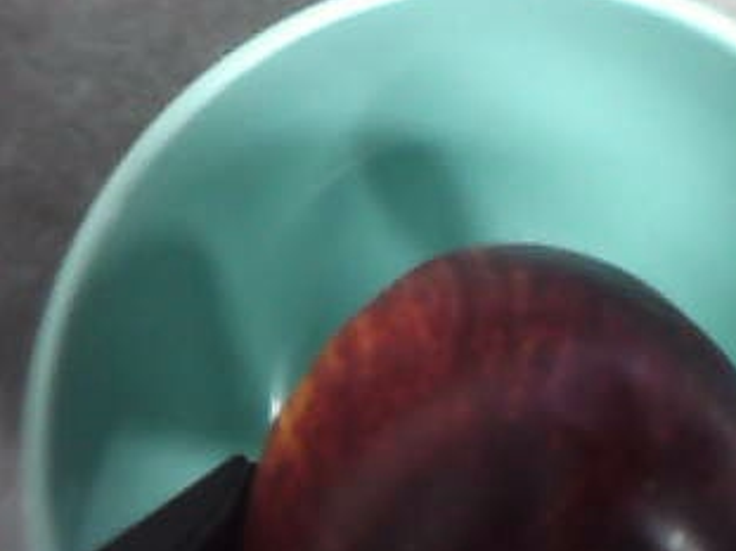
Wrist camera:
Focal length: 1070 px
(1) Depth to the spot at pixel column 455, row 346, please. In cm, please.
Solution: The spot at pixel column 455, row 346 sits about 10.5 centimeters away.
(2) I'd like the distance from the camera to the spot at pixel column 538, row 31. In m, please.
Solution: That's 0.152 meters.
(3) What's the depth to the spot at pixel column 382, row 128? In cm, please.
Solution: Its depth is about 17.3 centimeters.
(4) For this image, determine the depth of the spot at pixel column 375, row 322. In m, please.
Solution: Close to 0.113 meters.
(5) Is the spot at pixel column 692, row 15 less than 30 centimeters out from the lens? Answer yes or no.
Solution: yes
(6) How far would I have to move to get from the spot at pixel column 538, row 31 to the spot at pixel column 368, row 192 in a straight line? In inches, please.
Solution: Best guess: 1.7 inches.
